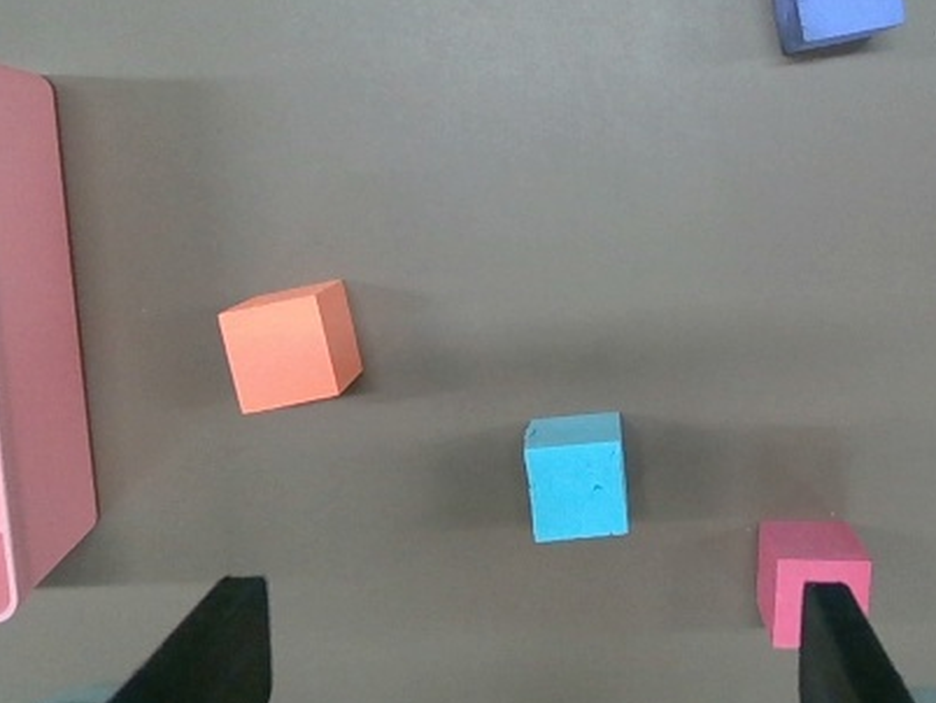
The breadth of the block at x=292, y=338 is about 78 millimetres.
